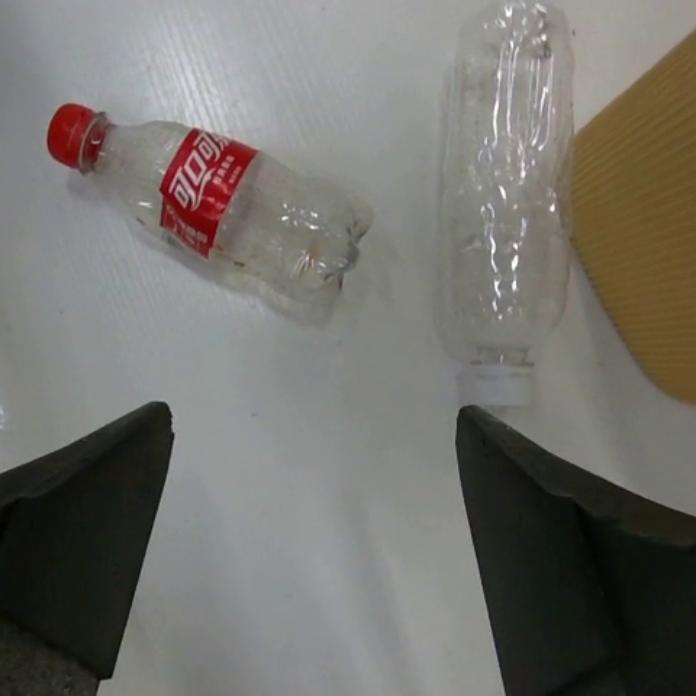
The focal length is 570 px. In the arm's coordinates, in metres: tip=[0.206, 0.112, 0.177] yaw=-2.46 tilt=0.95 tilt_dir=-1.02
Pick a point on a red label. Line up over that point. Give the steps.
Red label: at (202, 177)
Going straight down, the gripper lands at: (270, 399)
Offset right in the picture ≈ -0.035 m
Offset up in the picture ≈ 0.101 m
Picture right, in the arm's axes = (cos(yaw), sin(yaw)) = (cos(-2.46), sin(-2.46)) = (-0.777, -0.630)
Picture up, in the arm's axes = (-sin(yaw), cos(yaw)) = (0.630, -0.777)
Move = offset right · picture right + offset up · picture up = -0.035 · (-0.777, -0.630) + 0.101 · (0.630, -0.777) = (0.091, -0.056) m
Goal = tip + move = (0.206, 0.112) + (0.091, -0.056) = (0.297, 0.056) m
Distance to move = √(0.091² + (-0.056)²) = 0.107 m
Already lined up (within 0.02 m)? 0.107 ≥ 0.02, so no
